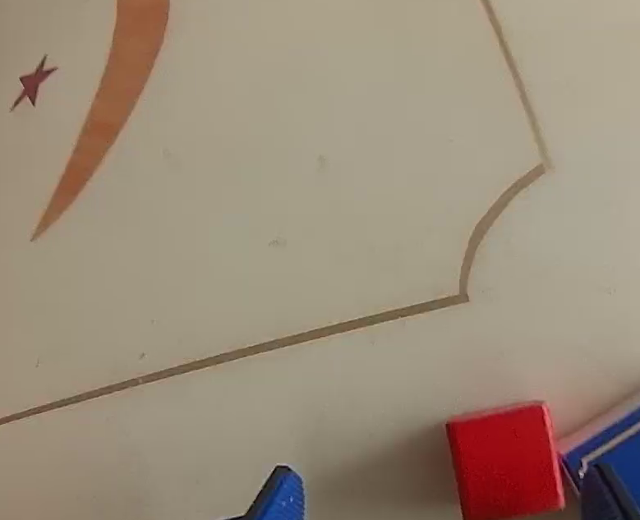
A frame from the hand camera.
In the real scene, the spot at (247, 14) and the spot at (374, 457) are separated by 0.204 m, point to point.
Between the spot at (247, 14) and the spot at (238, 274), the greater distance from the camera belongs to the spot at (247, 14).
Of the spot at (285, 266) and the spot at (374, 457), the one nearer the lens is the spot at (374, 457).
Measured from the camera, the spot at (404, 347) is 0.164 m away.
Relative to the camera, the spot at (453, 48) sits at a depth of 0.190 m.
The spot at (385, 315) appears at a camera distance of 0.169 m.
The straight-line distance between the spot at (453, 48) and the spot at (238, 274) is 0.123 m.
